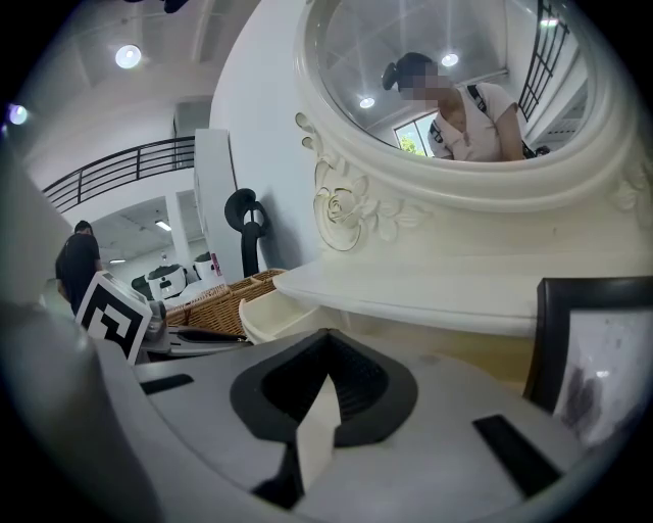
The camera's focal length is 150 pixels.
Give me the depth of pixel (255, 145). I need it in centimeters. That's 56.4 cm.
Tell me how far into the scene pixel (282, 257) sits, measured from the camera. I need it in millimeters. I'd say 652 mm.
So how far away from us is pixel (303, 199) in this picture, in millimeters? Approximately 413 mm.
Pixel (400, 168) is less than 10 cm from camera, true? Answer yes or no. No.
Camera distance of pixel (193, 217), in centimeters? Roughly 254.2 cm.
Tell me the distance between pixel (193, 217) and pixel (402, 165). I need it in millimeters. My estimate is 3788 mm.
